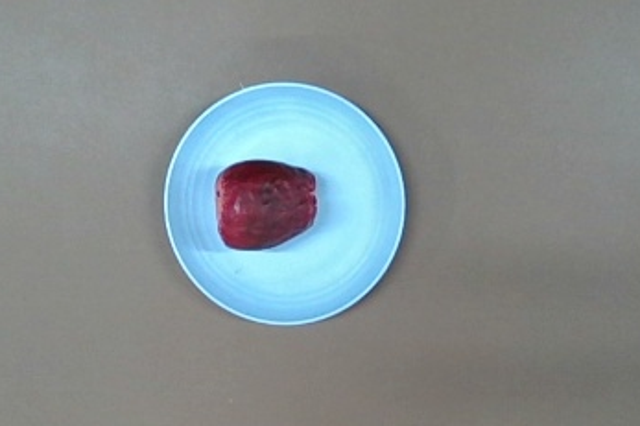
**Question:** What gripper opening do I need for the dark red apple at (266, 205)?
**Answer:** 78 mm

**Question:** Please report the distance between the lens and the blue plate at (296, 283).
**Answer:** 619 mm

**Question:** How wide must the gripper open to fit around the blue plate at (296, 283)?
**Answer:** 202 mm

